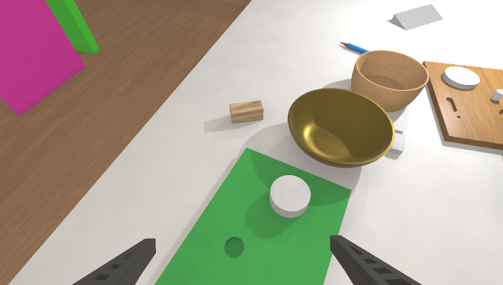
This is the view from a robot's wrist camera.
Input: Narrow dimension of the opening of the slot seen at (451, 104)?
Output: Approx. 1.0 centimetres.
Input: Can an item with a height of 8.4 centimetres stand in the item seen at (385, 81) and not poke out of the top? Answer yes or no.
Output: No.
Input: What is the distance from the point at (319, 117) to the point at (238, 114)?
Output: Approx. 12.7 centimetres.
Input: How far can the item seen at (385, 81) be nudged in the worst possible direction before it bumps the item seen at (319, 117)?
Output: Approx. 2.6 centimetres.
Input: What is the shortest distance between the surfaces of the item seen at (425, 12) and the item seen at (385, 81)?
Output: Approx. 20.2 centimetres.
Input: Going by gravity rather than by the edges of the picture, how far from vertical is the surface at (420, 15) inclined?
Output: Approx. 69 degrees.
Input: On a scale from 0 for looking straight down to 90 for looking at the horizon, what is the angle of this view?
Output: Approx. 39 degrees.
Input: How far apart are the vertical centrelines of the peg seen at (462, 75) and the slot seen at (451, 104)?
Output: Approx. 7.7 centimetres.
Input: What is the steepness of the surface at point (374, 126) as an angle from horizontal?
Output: Approx. 55 degrees.
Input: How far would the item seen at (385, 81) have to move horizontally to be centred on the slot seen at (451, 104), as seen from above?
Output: Approx. 10.6 centimetres.
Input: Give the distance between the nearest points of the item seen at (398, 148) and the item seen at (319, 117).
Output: Approx. 2.3 centimetres.
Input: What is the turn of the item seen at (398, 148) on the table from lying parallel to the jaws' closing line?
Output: Approx. 66 degrees.
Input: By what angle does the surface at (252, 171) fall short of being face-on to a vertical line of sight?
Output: Approx. 0 degrees.
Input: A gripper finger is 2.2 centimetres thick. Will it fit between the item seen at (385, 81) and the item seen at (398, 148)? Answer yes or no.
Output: Yes.
